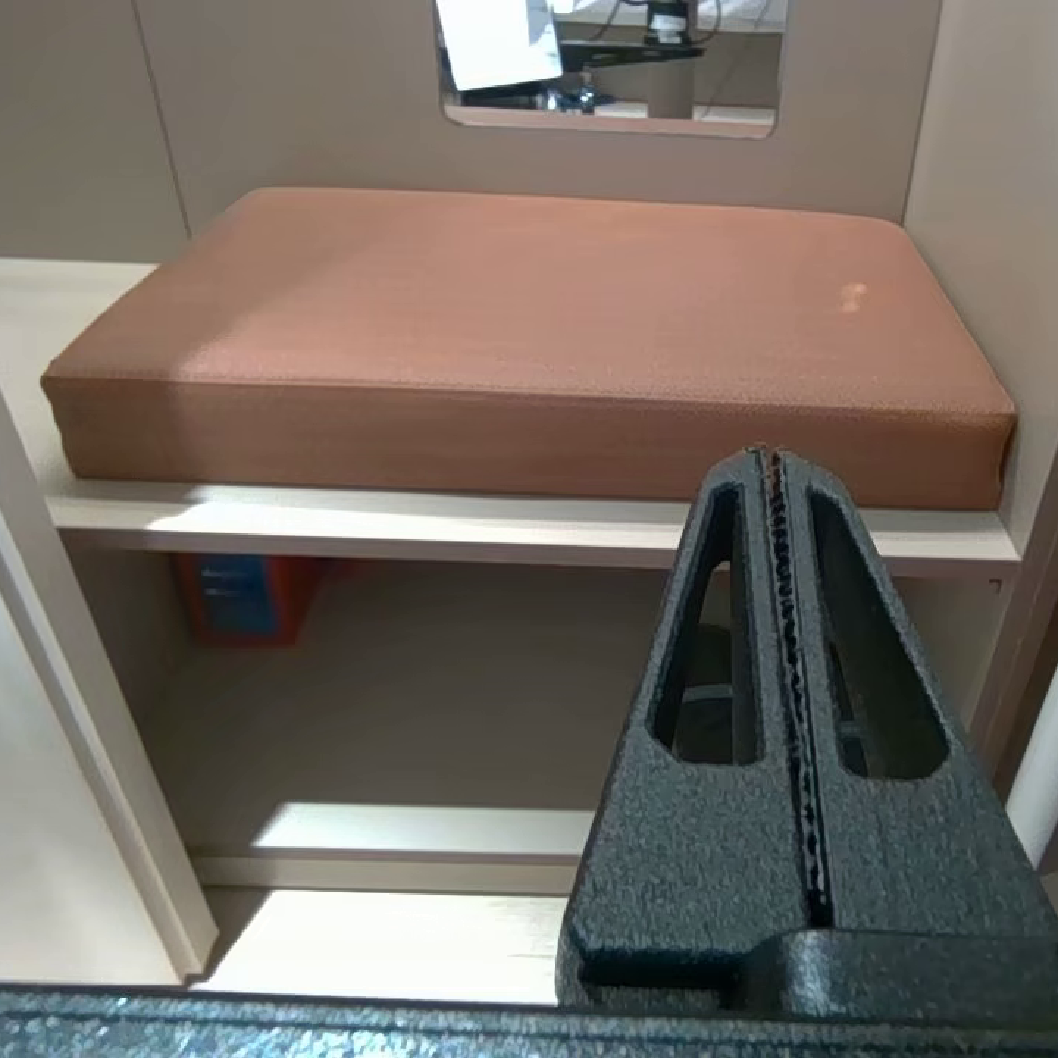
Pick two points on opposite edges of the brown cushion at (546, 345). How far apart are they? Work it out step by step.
Actual size ~ 67.2 cm
Edge pixels: (89, 329), (985, 361)
Size in pixels = sqrt((985 - 89)**2 + (361 - 329)**2) = 897 px
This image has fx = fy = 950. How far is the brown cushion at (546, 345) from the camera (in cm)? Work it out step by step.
Distance from the camera = focal length * actual size / size in pixels = 950 * 67.2 / 897 = 71.2 cm
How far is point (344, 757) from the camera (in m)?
0.949
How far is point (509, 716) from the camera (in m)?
1.004
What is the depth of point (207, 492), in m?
0.691
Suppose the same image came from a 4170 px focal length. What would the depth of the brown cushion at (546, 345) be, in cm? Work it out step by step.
Distance from the camera = focal length * actual size / size in pixels = 4170 * 67.2 / 897 = 312.4 cm
